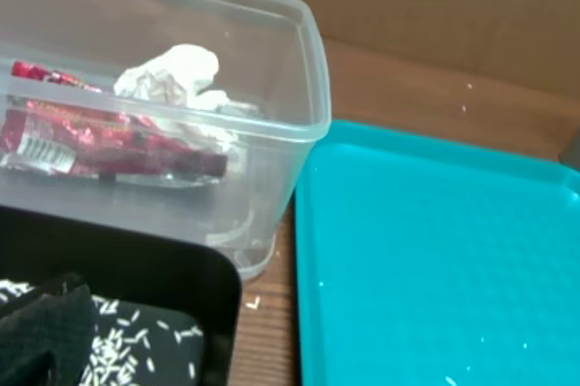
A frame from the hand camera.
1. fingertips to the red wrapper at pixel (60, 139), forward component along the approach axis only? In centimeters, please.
13.5
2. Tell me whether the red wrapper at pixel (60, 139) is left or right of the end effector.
left
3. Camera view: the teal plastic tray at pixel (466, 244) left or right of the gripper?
right
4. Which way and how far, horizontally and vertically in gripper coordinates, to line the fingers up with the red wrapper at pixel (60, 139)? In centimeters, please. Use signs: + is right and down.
[-12.8, 3.9]
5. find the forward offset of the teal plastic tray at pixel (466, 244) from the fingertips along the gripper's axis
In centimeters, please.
23.4
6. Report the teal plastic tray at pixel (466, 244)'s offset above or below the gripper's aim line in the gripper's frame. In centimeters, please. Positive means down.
18.0
